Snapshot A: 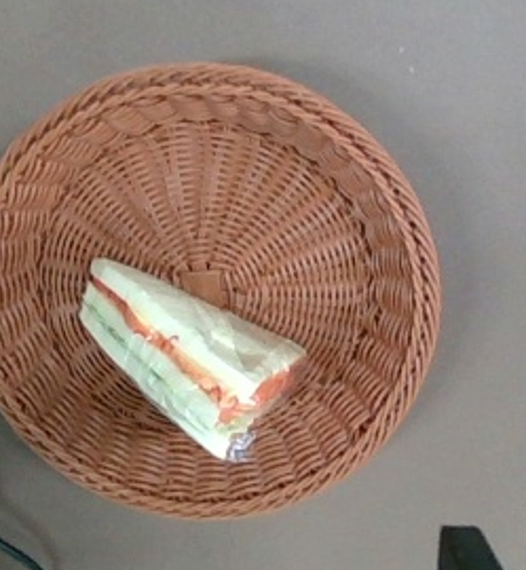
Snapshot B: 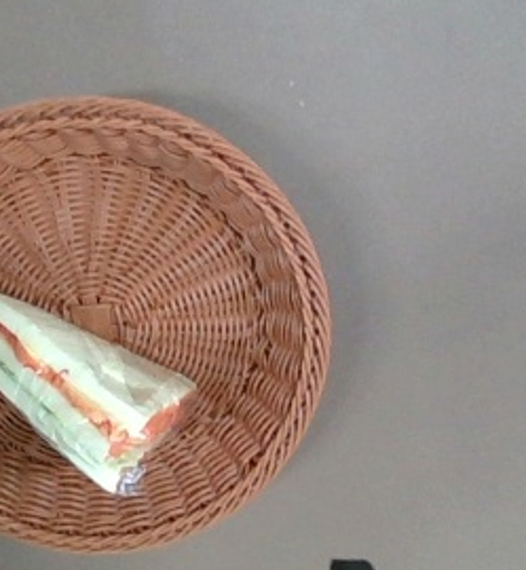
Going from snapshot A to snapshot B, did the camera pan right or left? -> right
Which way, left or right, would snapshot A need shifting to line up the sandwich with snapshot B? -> left
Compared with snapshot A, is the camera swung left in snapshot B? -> no
